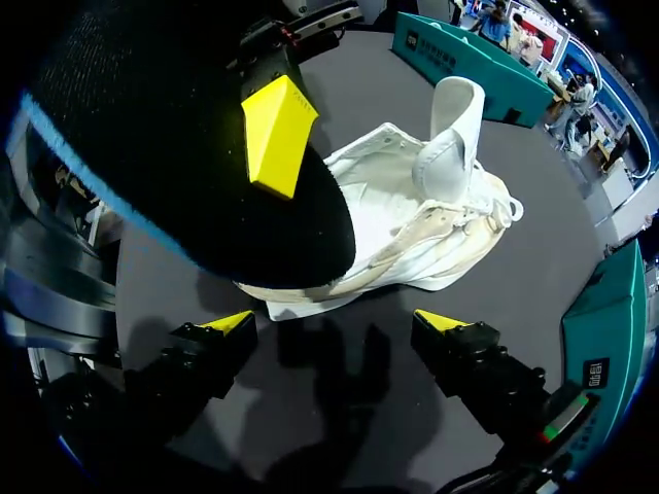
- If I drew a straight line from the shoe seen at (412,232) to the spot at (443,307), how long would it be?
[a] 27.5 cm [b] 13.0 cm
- [b]
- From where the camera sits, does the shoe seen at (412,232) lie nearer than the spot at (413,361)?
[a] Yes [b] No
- [a]
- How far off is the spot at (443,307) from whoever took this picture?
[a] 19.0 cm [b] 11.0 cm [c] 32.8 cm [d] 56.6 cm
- [a]
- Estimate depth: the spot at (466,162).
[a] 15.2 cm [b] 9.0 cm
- [b]
